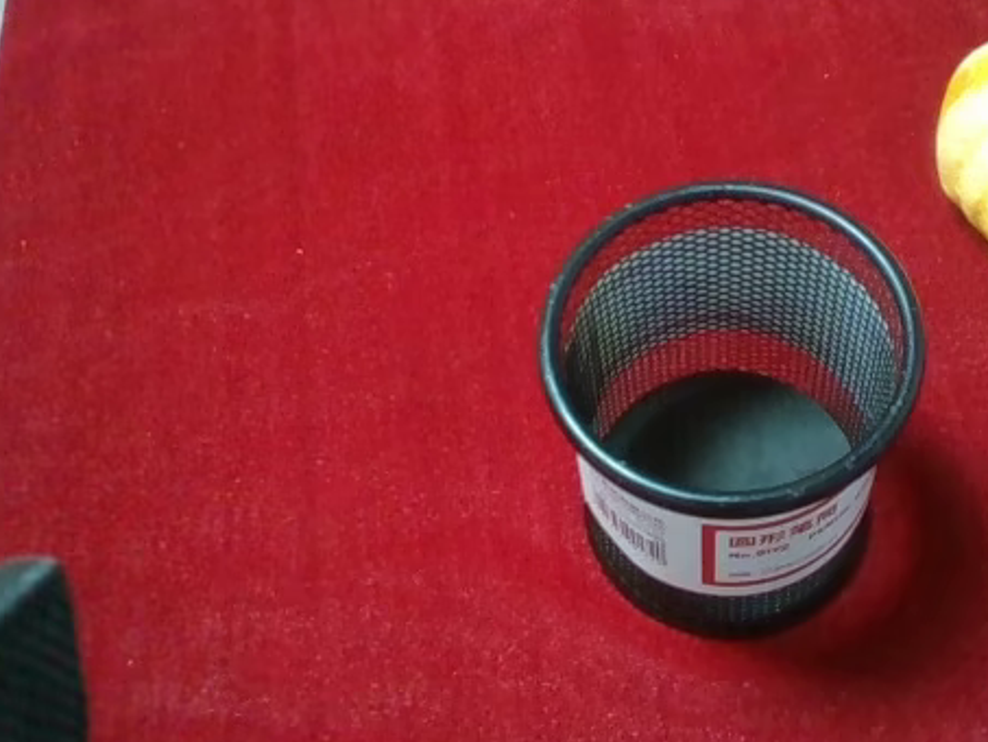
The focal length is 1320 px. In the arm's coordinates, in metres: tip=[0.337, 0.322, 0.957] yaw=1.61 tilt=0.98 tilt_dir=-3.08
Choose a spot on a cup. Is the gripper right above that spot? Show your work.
Cup: at (731, 417)
Going straight down, the gripper lands: below the picture
Error right in the picture ≈ 0.036 m
Error up in the picture ≈ 0.148 m
Picture right, in the arm's axes = (cos(yaw), sin(yaw)) = (cos(1.61), sin(1.61)) = (-0.039, 0.999)
Picture up, in the arm's axes = (-sin(yaw), cos(yaw)) = (-0.999, -0.039)
Move = error right × picture right + error up × picture up = 0.036 × (-0.039, 0.999) + 0.148 × (-0.999, -0.039) = (-0.149, 0.030) m
New position = tip + move = (0.337, 0.322) + (-0.149, 0.030) = (0.188, 0.352) m
Length of the move = √((-0.149)² + 0.030²) = 0.152 m
Lined up (within 0.02 m)? 0.152 ≥ 0.02, so no
